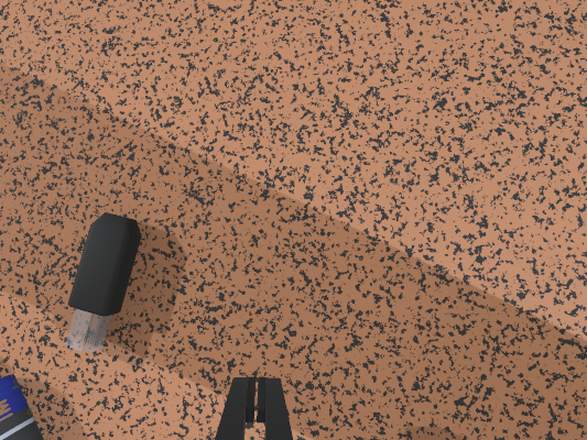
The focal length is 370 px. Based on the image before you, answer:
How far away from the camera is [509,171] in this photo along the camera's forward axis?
0.483 ft

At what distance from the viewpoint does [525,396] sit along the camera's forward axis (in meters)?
0.139

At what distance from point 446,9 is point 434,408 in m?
0.157

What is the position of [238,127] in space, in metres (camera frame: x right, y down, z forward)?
(-0.023, -0.039, 0.155)

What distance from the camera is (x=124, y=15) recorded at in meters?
0.163

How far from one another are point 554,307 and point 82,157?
0.197 metres

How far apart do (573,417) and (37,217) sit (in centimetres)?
22.2

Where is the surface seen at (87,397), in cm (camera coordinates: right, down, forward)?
(-8.3, 7.2, 14.6)

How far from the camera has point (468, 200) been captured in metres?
0.147

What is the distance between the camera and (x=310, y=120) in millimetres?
153

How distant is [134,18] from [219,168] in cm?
8.0

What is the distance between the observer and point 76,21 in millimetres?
164

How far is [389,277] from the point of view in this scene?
0.477 ft

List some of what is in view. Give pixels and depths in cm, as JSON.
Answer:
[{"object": "plug", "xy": [101, 279], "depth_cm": 13.8}, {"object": "battery", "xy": [8, 435], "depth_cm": 13.1}]

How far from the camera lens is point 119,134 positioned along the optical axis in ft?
0.516
